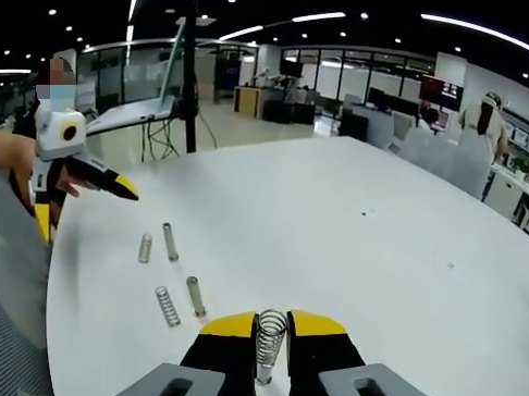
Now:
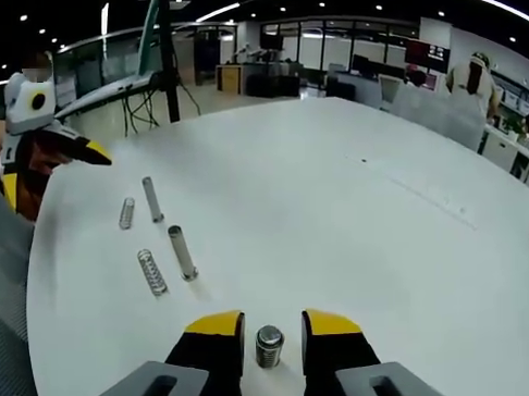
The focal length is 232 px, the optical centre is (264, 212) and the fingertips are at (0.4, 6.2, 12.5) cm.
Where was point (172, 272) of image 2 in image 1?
[185, 308]
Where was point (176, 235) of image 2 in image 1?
[193, 284]
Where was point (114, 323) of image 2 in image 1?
[132, 345]
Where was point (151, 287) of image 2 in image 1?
[167, 319]
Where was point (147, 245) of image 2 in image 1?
[164, 282]
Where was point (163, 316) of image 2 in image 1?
[174, 344]
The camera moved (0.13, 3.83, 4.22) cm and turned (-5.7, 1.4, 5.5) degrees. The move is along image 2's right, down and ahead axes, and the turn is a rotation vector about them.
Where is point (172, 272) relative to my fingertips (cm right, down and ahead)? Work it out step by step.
Match in image 1: (185, 308)
Lens distortion: too large to triangulate
Estimated depth ≈ 20.9 cm
Right of the camera ≈ -9.0 cm
Down from the camera ≈ 5.9 cm
Offset = (right, down, depth) − fingertips = (-9.0, 5.9, 20.9) − (0.4, 6.2, 12.5) = (-9.4, -0.3, 8.4) cm
If I closed now, would that point be between the fingertips? no
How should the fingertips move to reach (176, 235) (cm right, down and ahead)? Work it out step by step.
Match in image 1: (193, 284)
Lens distortion: too large to triangulate
Estimated depth ≈ 17.2 cm
Right of the camera ≈ -6.9 cm
Down from the camera ≈ 1.8 cm
Offset = (right, down, depth) − fingertips = (-6.9, 1.8, 17.2) − (0.4, 6.2, 12.5) = (-7.3, -4.4, 4.7) cm
If I closed now, would that point be between the fingertips? no
